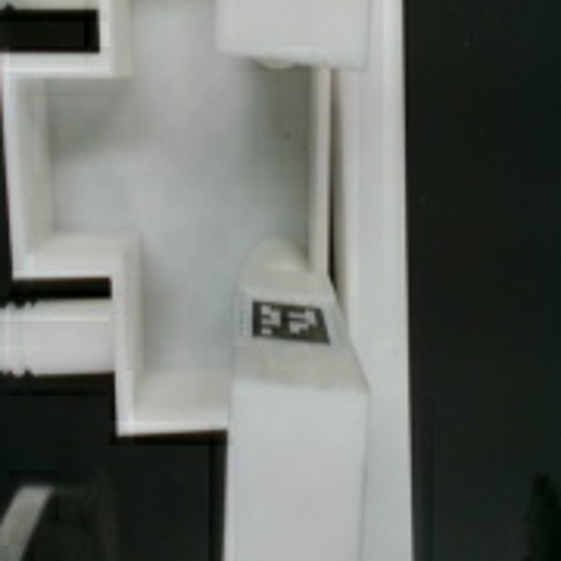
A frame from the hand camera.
(1) Along the camera's depth axis, how much farther is point [179, 409] than the tag at [288, 319]? No need to be exact.
Solution: 4 cm.
(2) The tag at [288, 319] and point [353, 331]: distance? No need to be exact.
Solution: 4 cm.
(3) I need to know which is nearer the camera, point [556, 444] or point [353, 331].
Solution: Point [353, 331].
(4) Please estimate how far point [553, 222] lies from point [556, 444]. No need to be exact.
Solution: 5 cm.
(5) Depth of point [26, 29] from the viewer? No need to be exact.
Solution: 18 cm.
